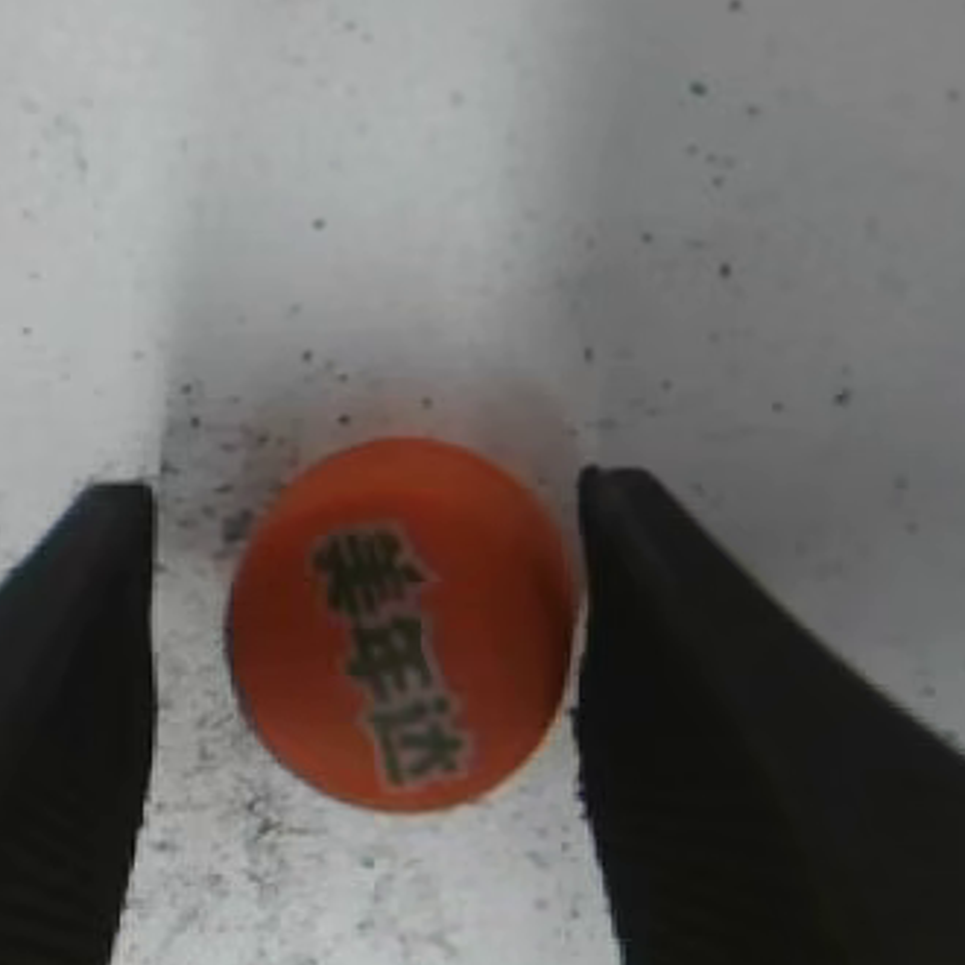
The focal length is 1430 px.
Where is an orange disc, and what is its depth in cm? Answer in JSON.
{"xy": [405, 595], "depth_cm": 11.6}
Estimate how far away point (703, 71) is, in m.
0.118
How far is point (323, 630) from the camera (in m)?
0.117
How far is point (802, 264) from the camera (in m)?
0.119
